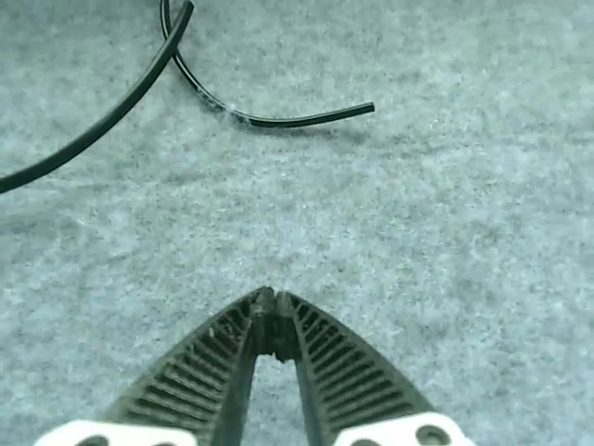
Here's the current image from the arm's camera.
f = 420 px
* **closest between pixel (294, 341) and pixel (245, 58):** Pixel (294, 341)
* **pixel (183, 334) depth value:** 5.8 inches
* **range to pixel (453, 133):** 6.9 inches
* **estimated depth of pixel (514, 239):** 6.2 inches
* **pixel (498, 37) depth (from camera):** 7.5 inches
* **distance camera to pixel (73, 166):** 6.8 inches
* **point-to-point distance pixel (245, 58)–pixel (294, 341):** 5.4 inches
